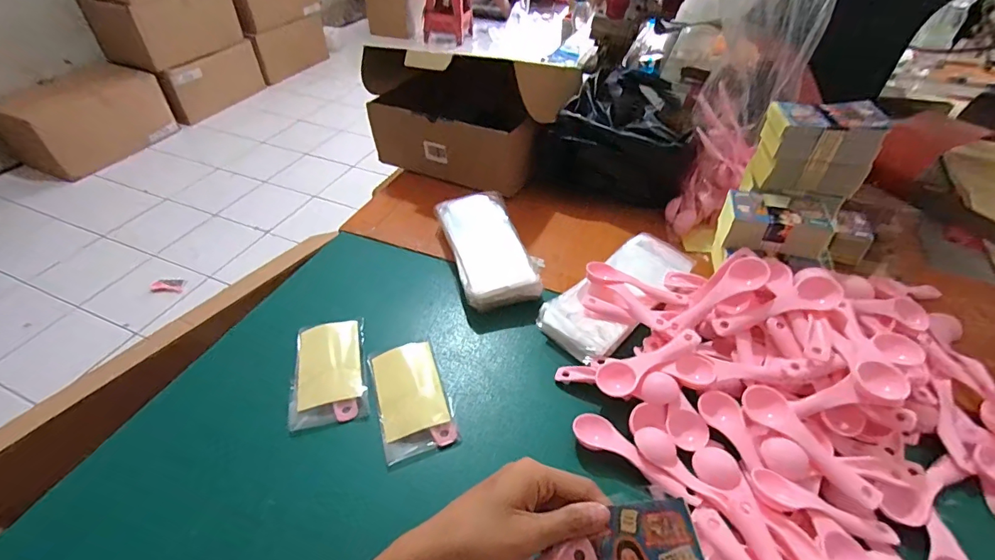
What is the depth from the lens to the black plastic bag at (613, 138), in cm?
69.3
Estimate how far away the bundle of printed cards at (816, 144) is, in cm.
48.6
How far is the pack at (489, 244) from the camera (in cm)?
56.7
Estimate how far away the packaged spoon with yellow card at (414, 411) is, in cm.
43.0
